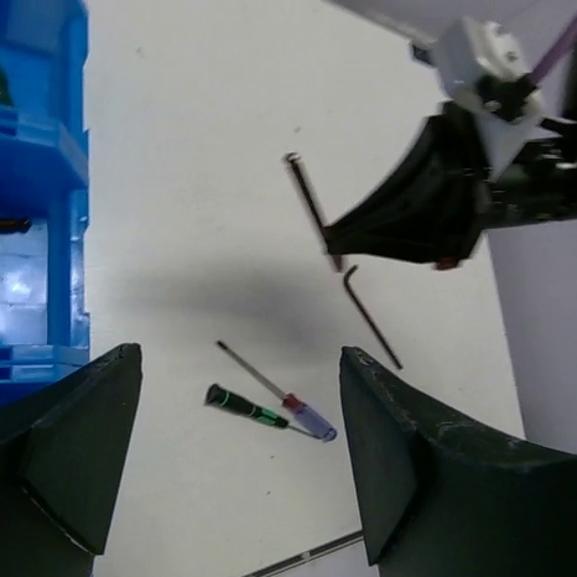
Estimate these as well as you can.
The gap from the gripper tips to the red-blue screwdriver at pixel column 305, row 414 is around 39 cm.
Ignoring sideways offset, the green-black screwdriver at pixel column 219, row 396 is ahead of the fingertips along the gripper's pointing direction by 14 cm.
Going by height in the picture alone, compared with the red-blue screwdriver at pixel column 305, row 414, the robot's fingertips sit higher.
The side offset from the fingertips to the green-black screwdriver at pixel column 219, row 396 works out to 3 cm to the left.
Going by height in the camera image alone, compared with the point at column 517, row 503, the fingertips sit higher.
